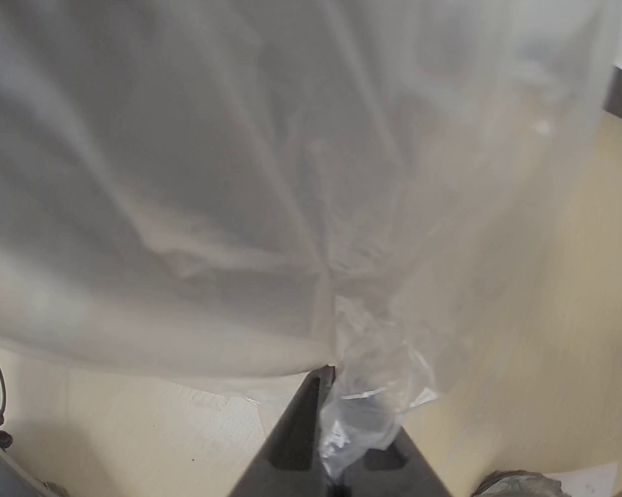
in the picture how much farther away the spot at (146,441) is than the spot at (530,387)
In centimetres, please.
4.5
in the picture how much farther away the spot at (538,287) is than the spot at (537,398)
In centimetres, please.
4.2
Need depth of the spot at (533,381) from the camera. In centimetres, please.
15.0
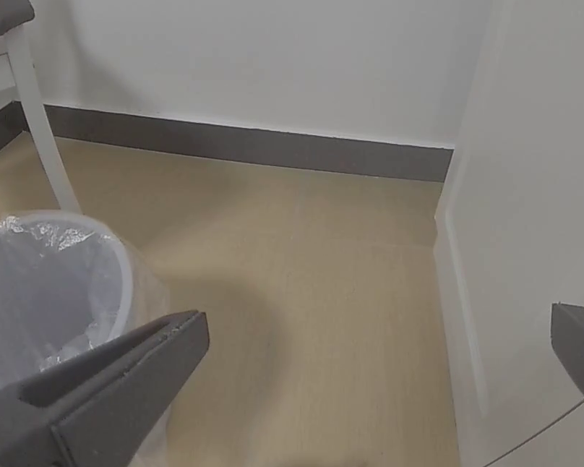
in the picture how much farther away the spot at (391,402) is than the spot at (29,112)
In centimetres, please.
8.6
in the picture how much farther away the spot at (97,135) is than the spot at (466,390)
In centimetres, please.
48.2
Need depth of the spot at (556,410) from the camera. In centimetres, please.
21.5
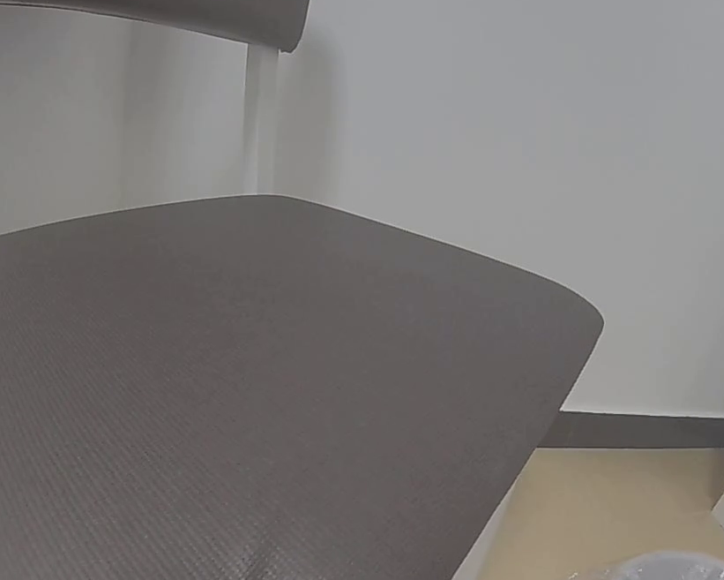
in the picture how much farther away the spot at (579,242) is than the spot at (174,505)
In centimetres, please.
56.9
Need depth of the spot at (48,427) from the camera. In centimetres, please.
12.4
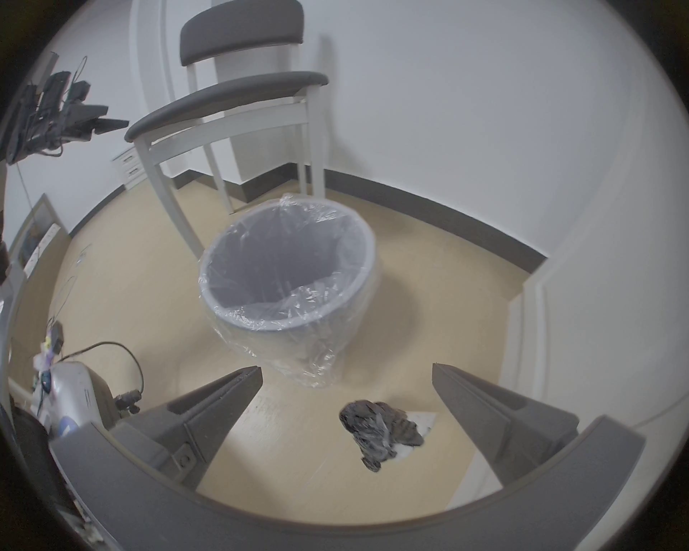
in the picture how much farther away the spot at (482,249) is than the spot at (313,418)
In centimetres, please.
28.5
Need depth of the spot at (459,292) from the camera. In centimetres, please.
46.7
